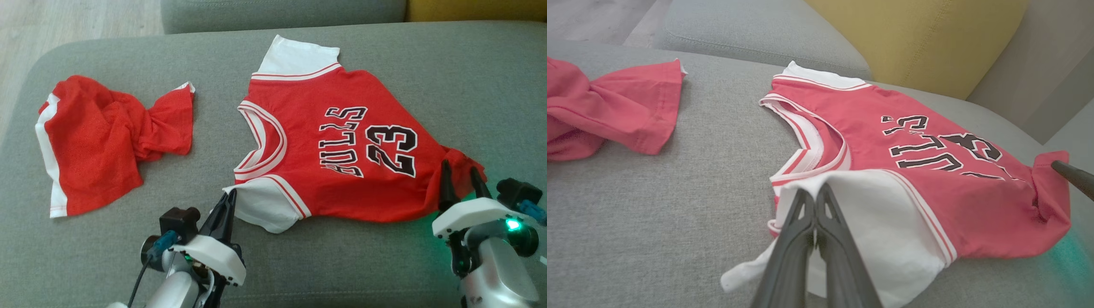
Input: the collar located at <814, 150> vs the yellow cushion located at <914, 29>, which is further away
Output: yellow cushion
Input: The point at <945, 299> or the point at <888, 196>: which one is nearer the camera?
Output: point at <888, 196>
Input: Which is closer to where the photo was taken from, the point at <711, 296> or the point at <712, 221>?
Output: point at <711, 296>
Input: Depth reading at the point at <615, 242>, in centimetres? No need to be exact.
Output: 13
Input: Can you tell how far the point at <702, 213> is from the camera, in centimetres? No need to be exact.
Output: 15
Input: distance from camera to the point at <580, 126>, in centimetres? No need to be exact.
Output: 14
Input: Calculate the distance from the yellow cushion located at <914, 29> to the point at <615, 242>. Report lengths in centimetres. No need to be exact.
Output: 72
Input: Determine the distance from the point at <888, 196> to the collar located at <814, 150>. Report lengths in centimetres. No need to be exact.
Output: 11
